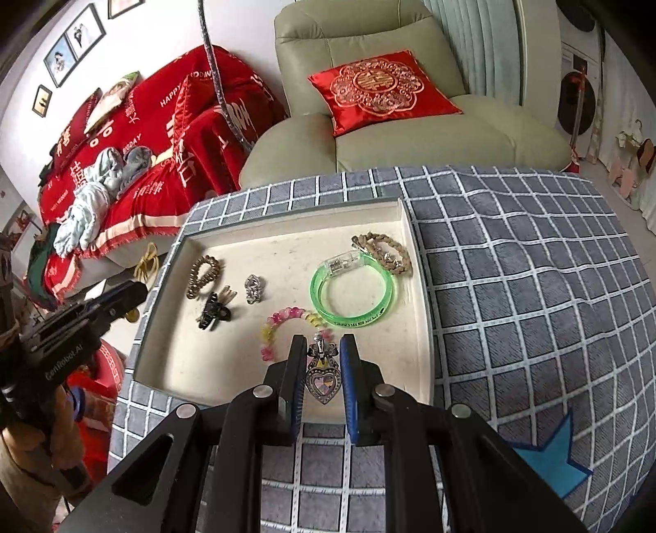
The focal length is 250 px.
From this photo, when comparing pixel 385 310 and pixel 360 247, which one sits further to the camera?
pixel 360 247

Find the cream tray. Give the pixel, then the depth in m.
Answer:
(287, 246), 0.292 m

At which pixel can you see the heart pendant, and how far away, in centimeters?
(323, 380), 11.6 centimeters

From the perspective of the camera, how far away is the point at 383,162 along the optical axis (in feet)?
1.706

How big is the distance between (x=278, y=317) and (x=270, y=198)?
0.687 feet

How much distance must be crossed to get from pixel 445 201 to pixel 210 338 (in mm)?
315

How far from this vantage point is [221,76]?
0.883 m

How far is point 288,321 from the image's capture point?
0.235m

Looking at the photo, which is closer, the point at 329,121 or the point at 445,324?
the point at 445,324

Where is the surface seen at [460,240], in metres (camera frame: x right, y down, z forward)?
(0.149, -0.042, 0.238)

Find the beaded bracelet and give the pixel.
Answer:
(283, 324)

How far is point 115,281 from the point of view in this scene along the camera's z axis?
1.309 metres

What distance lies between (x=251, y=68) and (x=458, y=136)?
3.990 feet

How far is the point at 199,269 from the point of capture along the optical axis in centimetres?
31.3

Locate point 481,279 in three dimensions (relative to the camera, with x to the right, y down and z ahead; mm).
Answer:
(155, 0, 208)

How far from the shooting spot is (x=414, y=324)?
0.670 ft

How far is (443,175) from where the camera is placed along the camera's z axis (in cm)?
29.6

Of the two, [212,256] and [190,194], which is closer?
[212,256]

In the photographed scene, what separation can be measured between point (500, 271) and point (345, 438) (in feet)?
0.690

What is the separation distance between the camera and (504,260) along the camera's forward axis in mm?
211
